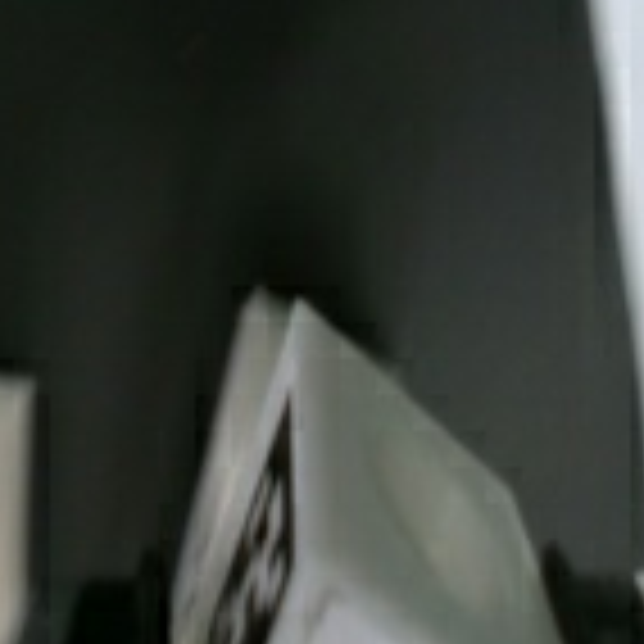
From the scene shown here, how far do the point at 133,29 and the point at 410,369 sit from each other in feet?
0.212

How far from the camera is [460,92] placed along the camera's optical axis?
13.3 centimetres

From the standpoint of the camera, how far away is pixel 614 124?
0.138m

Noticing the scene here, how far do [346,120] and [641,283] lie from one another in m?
0.063

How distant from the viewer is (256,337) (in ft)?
0.449

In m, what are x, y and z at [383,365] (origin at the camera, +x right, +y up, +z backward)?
(0.012, -0.005, -0.144)

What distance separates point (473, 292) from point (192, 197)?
0.184ft

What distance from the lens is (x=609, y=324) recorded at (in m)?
0.147

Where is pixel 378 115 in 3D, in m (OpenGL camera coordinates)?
(0.011, 0.022, -0.133)

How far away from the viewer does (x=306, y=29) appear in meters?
0.128

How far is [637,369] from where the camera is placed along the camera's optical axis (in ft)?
0.491

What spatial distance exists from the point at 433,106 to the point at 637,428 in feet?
0.198

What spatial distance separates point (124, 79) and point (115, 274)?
0.021 metres

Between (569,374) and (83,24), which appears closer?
(83,24)

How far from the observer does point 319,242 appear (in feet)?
0.449

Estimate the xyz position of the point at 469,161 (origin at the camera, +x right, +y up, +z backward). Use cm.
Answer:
(2.8, 1.7, -13.6)

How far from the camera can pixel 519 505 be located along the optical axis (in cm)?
15.4

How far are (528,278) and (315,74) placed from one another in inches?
1.92

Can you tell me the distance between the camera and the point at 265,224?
0.135m
